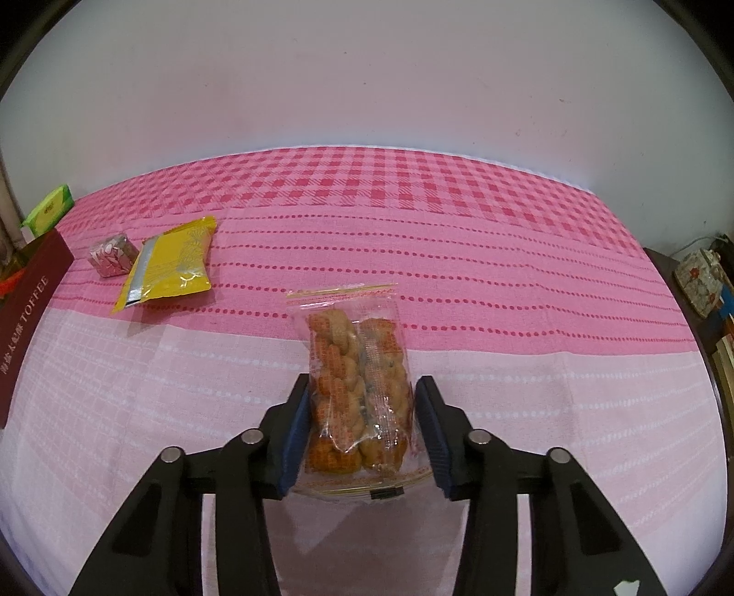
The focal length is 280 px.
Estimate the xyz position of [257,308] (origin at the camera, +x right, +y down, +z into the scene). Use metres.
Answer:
(-0.061, -0.001, 0.154)

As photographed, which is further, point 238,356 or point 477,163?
point 477,163

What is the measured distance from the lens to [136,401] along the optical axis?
11.1cm

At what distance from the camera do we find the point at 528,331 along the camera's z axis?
14.8 cm

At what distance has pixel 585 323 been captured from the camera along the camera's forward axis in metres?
0.151

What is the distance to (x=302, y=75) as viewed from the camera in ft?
0.835

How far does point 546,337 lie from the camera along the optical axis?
0.145 meters

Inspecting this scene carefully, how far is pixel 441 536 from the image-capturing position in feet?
0.273

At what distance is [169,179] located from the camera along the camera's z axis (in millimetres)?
297

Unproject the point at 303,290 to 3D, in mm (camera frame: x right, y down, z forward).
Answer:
(-36, -11, 162)

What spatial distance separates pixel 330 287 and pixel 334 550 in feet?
0.444

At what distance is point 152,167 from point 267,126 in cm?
22.8

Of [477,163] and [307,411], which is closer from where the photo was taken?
[307,411]

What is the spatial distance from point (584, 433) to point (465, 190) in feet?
0.783

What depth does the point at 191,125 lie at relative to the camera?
0.954 feet

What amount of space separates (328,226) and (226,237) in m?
0.081

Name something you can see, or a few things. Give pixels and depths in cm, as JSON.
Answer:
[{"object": "twisted-pastry bag", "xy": [358, 385], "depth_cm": 10.5}]

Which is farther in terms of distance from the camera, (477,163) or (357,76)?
(477,163)
